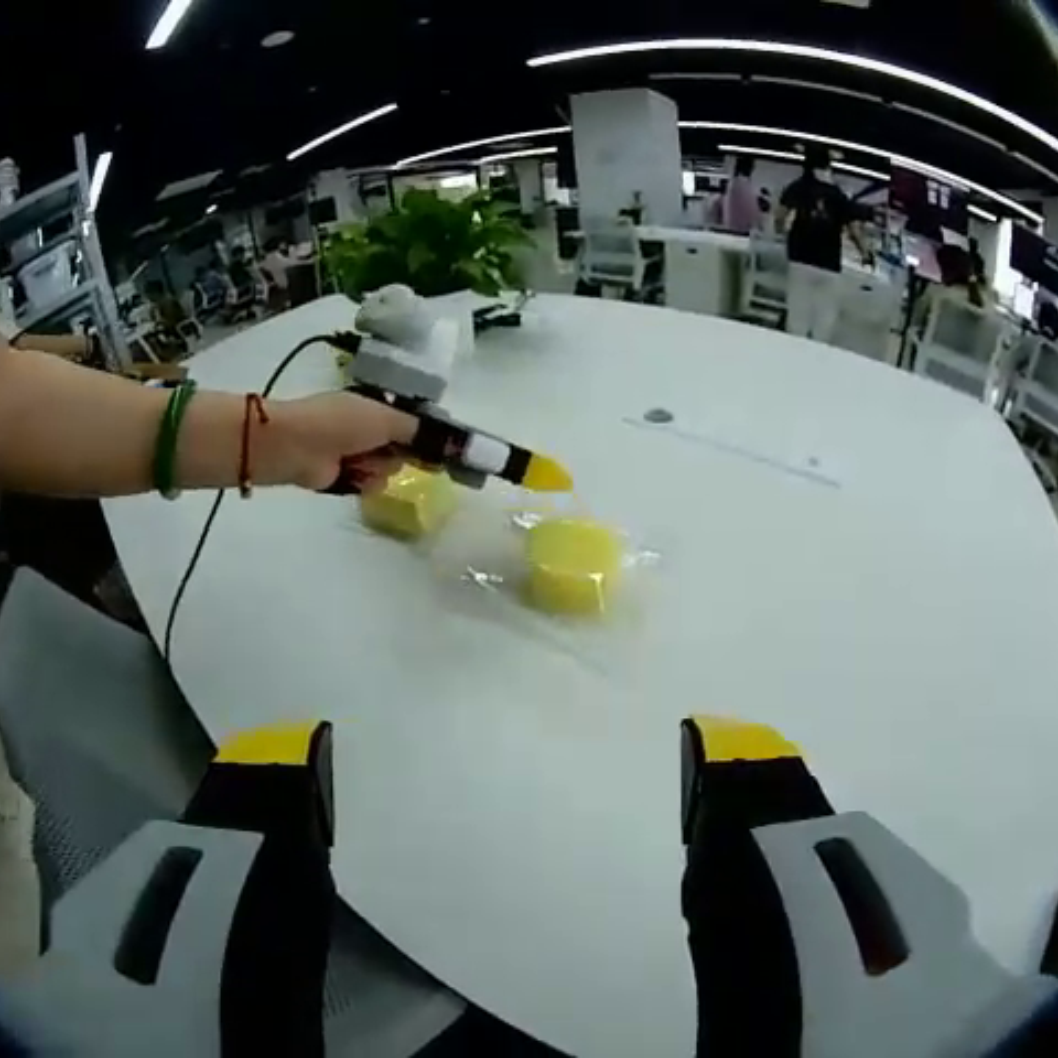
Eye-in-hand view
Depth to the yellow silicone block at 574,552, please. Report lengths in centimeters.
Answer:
Looks like 35.4 cm.
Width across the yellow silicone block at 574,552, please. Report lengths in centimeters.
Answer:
I'd say 6.8 cm.
